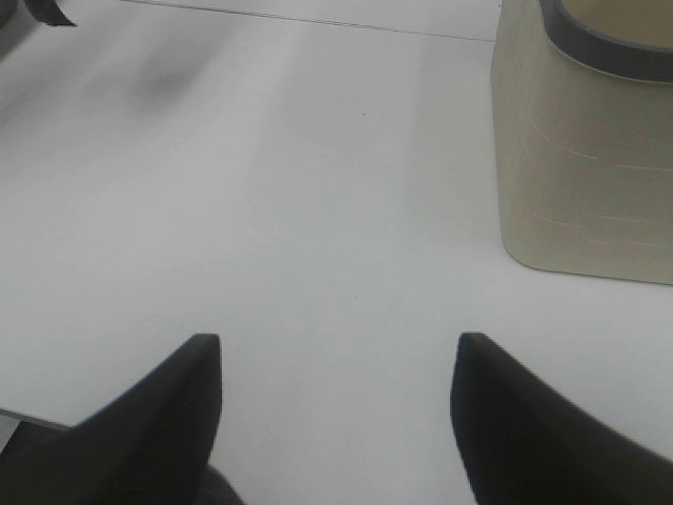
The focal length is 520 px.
hey which is further back, the beige bin at pixel [590, 180] or the table at pixel [317, 209]

the table

Identify the one closer to the camera: point [615, 196] or point [360, 57].

point [615, 196]

Which one's further back, point [421, 446] or point [109, 237]?

point [109, 237]

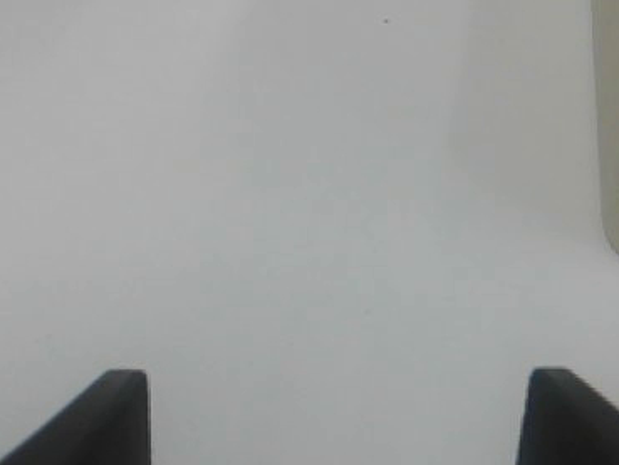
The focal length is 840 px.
hey which is further back, point [118, 182] or point [200, 20]

point [200, 20]

Identify the one closer to the camera: point [426, 108] or point [14, 365].

point [14, 365]

Which one's further back, point [202, 390] or point [222, 66]?

point [222, 66]

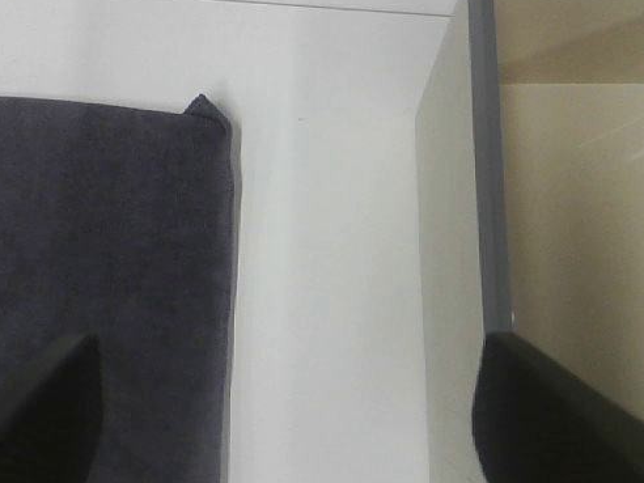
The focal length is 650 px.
hey which is further back, point [550, 384] or point [270, 439]

point [270, 439]

Identify the one closer to the camera: point [541, 429] or point [284, 60].

point [541, 429]

